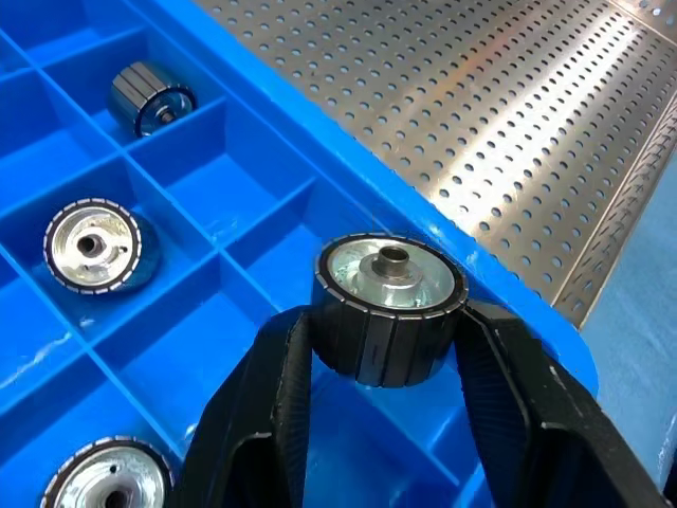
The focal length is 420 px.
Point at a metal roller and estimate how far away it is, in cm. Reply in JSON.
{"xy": [388, 293], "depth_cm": 9.3}
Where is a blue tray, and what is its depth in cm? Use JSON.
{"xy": [252, 180], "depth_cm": 21.3}
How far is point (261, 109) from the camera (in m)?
0.170
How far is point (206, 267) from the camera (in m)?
0.157
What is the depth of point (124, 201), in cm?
18.0
